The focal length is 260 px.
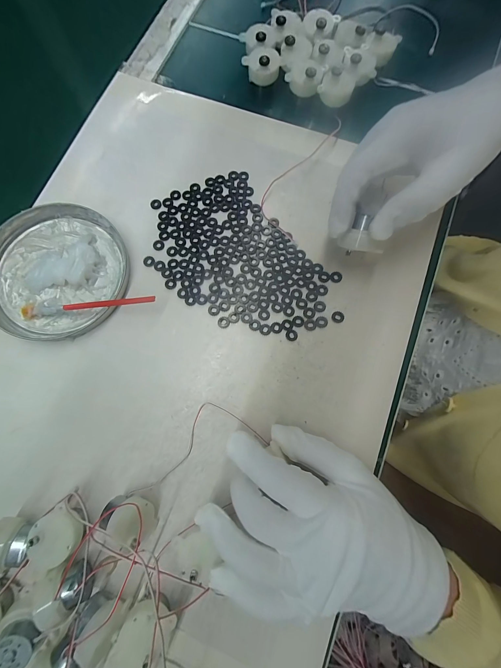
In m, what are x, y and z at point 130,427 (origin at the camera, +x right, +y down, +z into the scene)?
(-0.102, 0.079, 0.211)

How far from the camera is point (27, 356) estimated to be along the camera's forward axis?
21.7 cm

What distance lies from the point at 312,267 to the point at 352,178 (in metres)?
0.076

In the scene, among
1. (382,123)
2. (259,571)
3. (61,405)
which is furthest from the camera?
(61,405)

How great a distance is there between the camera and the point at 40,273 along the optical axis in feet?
0.764

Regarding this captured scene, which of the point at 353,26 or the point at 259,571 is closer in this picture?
the point at 259,571

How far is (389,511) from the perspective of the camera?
0.167 meters

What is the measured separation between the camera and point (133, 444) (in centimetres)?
20.8

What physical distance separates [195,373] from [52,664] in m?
0.206

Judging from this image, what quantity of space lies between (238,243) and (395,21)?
0.341 meters

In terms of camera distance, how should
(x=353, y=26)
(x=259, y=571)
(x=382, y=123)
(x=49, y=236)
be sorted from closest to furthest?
1. (x=259, y=571)
2. (x=382, y=123)
3. (x=49, y=236)
4. (x=353, y=26)

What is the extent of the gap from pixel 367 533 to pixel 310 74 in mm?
388

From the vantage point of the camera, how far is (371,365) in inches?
8.65

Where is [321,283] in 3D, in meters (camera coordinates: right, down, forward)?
(0.065, -0.047, 0.245)

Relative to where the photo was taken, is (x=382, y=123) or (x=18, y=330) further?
(x=18, y=330)

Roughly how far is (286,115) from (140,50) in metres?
0.192

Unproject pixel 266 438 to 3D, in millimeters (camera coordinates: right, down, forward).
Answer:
(13, 86, 212)

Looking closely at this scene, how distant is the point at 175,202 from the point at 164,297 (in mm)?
101

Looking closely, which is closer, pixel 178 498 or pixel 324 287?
pixel 178 498

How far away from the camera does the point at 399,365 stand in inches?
8.47

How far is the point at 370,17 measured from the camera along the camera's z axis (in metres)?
0.327

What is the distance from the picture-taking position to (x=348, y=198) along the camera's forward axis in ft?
0.649

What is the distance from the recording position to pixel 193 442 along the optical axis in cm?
21.0
